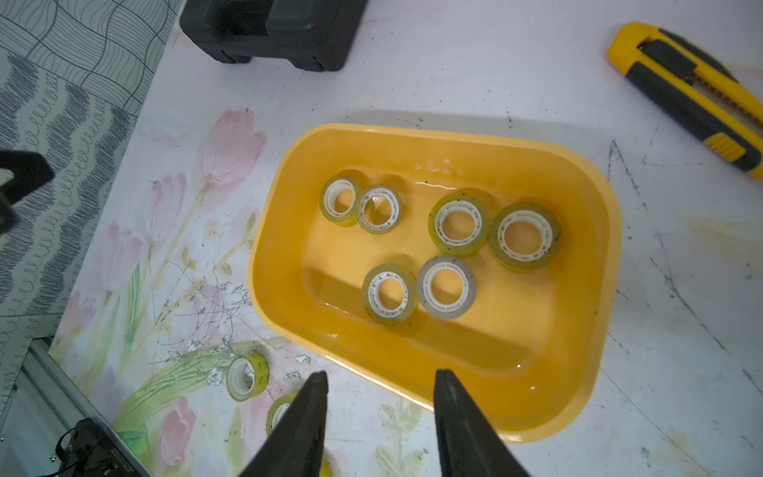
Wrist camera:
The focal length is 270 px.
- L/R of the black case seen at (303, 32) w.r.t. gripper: Left
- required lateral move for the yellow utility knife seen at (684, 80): Right
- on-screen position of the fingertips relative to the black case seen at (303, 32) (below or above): Below
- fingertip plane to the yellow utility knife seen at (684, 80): 15 cm
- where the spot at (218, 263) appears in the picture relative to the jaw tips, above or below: Above
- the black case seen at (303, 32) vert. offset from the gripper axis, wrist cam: Up: 14 cm
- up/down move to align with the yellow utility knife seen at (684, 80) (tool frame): Up: 9 cm
